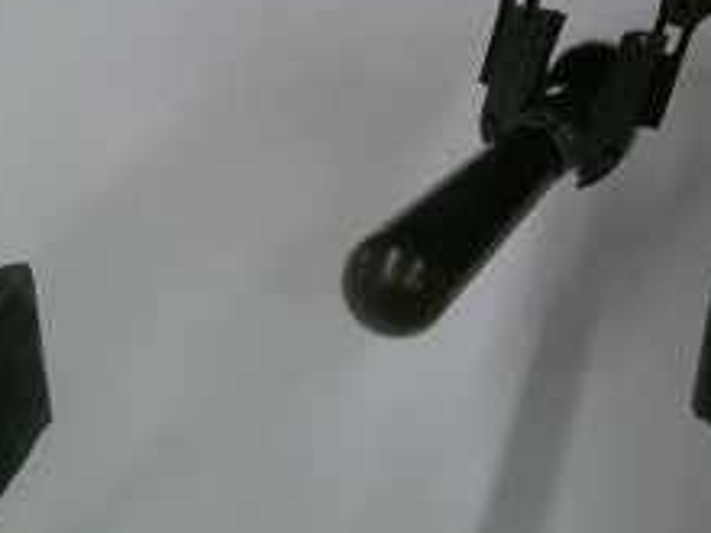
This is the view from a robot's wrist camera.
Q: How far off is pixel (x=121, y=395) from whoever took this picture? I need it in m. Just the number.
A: 0.233
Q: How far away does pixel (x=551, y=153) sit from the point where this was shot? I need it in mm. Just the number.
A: 159
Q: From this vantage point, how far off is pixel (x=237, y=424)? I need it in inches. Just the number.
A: 9.0
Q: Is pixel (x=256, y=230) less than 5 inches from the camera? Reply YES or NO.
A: NO
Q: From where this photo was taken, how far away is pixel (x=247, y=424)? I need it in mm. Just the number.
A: 228
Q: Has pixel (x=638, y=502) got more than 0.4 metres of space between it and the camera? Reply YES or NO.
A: NO
